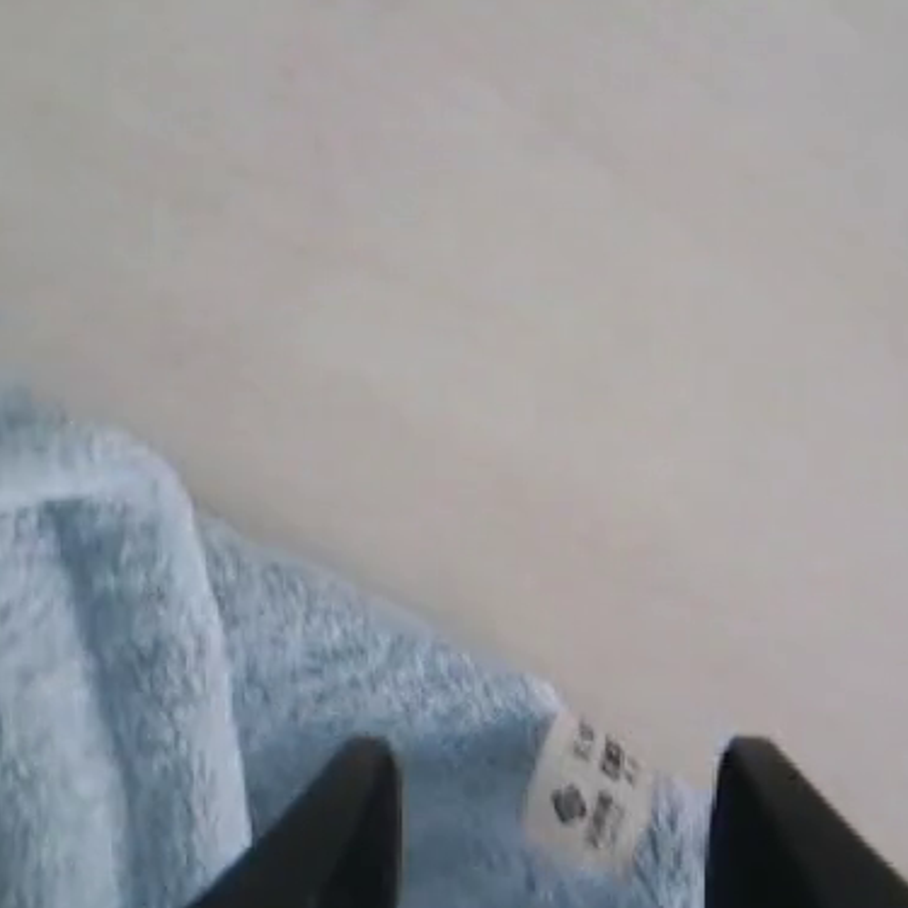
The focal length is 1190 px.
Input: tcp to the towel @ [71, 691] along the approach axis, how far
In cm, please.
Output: Moving straight along its axis, the tool tip reaches the level of the towel @ [71, 691] after 7.2 centimetres.
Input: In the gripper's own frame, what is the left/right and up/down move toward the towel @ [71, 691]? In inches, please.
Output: In the gripper's frame, pointing the fingers straight at the towel @ [71, 691] calls for a shift of 3.1 inches left and 1.0 inches down.
